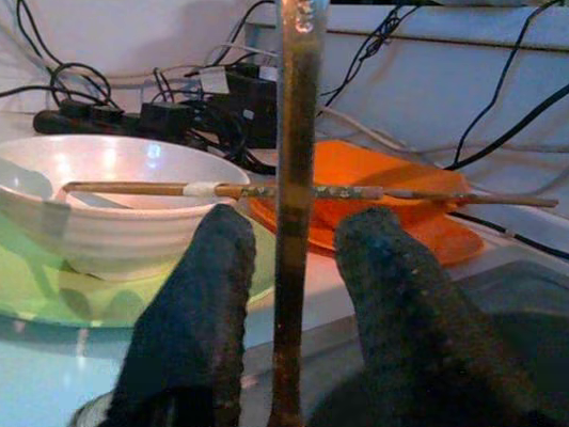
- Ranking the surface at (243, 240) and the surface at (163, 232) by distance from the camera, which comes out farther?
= surface at (163, 232)
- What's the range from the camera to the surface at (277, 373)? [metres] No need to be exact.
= 0.10
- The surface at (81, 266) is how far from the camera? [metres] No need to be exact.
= 0.25
